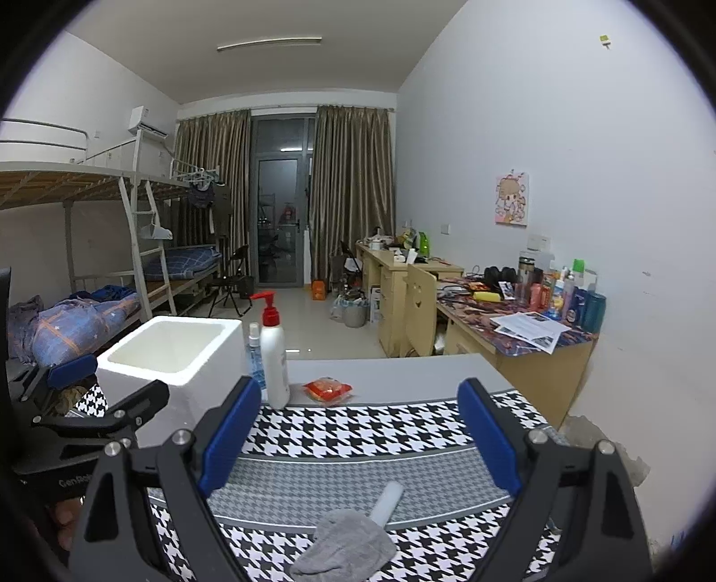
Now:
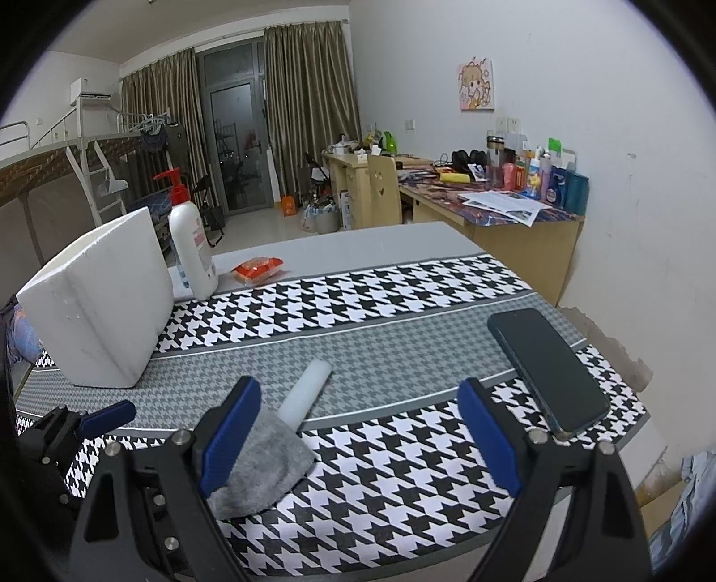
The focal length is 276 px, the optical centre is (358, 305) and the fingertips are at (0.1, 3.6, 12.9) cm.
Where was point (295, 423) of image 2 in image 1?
[382, 526]
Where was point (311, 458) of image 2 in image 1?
[394, 548]
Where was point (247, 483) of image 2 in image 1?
[353, 566]
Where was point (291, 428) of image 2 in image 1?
[382, 530]
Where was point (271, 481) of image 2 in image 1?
[370, 564]
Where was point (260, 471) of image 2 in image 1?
[363, 558]
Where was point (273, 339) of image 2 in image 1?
[352, 459]
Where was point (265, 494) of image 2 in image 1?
[365, 571]
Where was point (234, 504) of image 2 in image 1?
[342, 579]
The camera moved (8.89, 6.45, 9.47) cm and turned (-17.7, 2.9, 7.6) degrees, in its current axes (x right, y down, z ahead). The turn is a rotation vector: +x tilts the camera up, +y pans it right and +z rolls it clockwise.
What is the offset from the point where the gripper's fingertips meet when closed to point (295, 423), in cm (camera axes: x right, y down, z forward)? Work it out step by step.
In image 1: (382, 526)
Lens distortion: too large to triangulate
Depth ~ 19.7 cm
Right of the camera ~ -4.9 cm
Down from the camera ~ 9.3 cm
Offset = (right, down, depth) - fingertips = (-4.9, 9.3, 19.7) - (0.1, 3.6, 12.9) = (-5.0, 5.7, 6.8) cm
Would closing now pinch that exact spot? no
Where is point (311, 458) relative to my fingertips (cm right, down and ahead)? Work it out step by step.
In image 1: (394, 548)
Lens distortion: too large to triangulate
Depth ~ 17.3 cm
Right of the camera ~ -3.4 cm
Down from the camera ~ 10.9 cm
Offset = (right, down, depth) - fingertips = (-3.4, 10.9, 17.3) - (0.1, 3.6, 12.9) = (-3.5, 7.3, 4.4) cm
Would closing now pinch that exact spot? no
